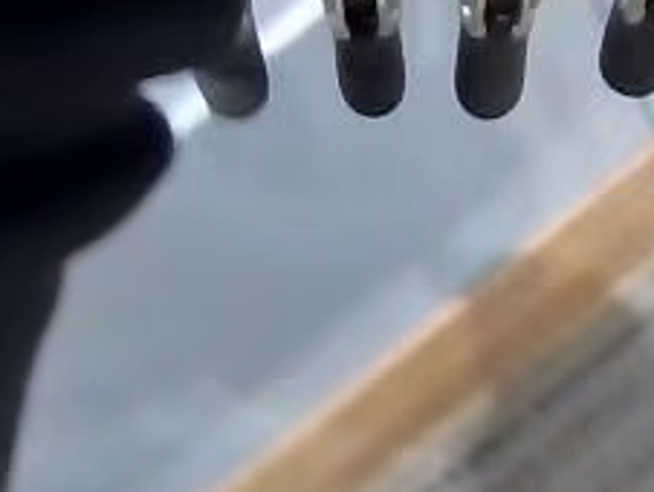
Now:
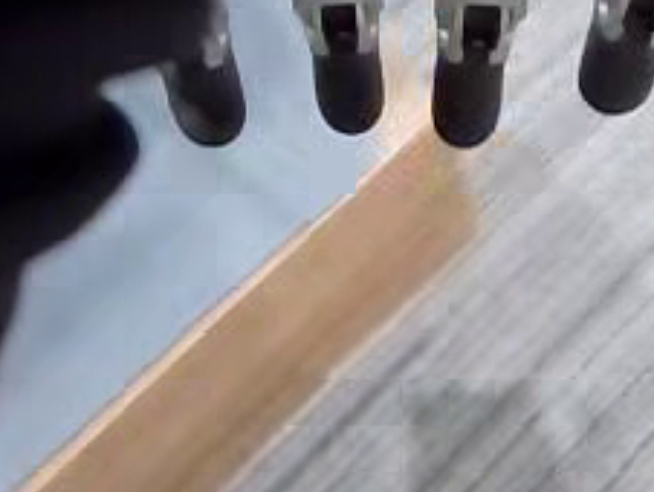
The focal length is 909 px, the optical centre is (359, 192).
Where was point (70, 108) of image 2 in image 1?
on the gripper
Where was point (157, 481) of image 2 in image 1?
[450, 371]
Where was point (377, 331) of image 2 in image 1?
out of view
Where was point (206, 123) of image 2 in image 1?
moved
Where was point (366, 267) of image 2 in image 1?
out of view
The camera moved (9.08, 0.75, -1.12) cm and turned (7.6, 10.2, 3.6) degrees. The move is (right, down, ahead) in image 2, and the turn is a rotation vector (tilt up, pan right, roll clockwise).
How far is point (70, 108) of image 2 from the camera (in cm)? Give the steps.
Match in image 1: it moves with the camera, so can't triangulate
Estimated depth ≈ 6.1 cm
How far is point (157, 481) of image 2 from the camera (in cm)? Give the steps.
Match in image 1: (450, 371)
Lens distortion: small
Without the rotation = (450, 371) rotated by (-7.6, -10.2, -3.6) degrees = (303, 499)
Parallax in x = 303 - 157 = 146 px
Pixels from centre = 303 - 359 = -56 px
Depth = (focal length * move right - pixels from centre * move ahead) / parallax = (909 * 9.08 - (-56) * (-1.12)) / 146 = (8253.72 - 62.72) / 146 = 8191 / 146 = 56.1 cm
